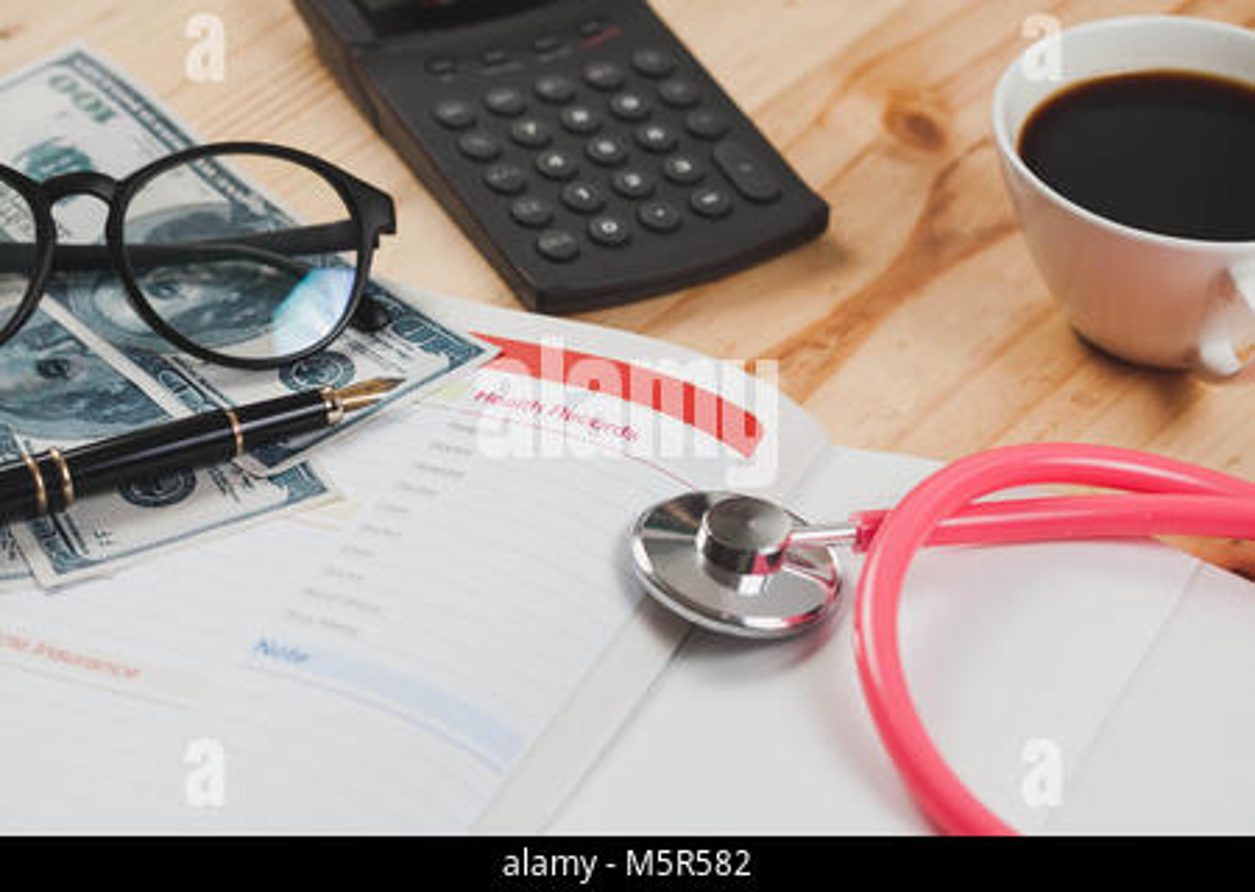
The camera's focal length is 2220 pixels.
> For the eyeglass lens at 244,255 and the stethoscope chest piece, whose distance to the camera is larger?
The eyeglass lens.
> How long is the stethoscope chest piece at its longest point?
Approximately 41 mm.
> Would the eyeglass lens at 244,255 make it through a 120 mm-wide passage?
Yes.
